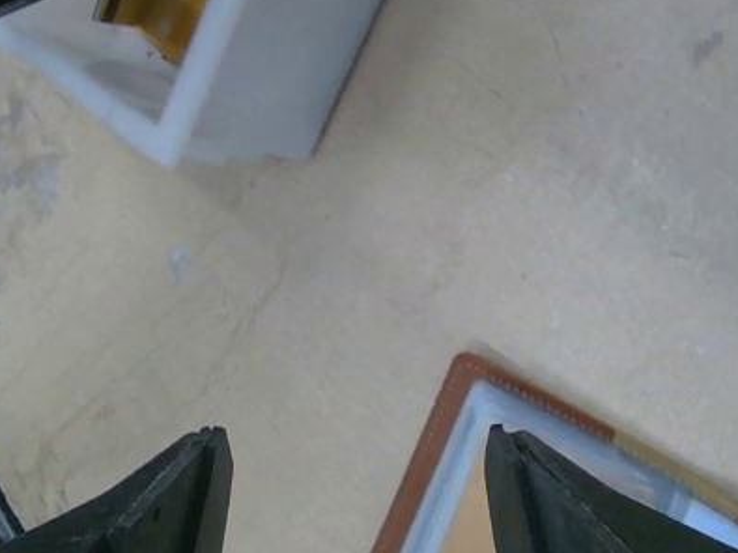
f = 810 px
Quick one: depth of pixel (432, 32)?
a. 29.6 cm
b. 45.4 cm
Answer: a
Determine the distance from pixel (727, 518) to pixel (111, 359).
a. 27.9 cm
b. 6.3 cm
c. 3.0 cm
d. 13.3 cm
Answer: a
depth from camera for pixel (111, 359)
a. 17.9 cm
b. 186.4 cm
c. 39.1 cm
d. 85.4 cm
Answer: c
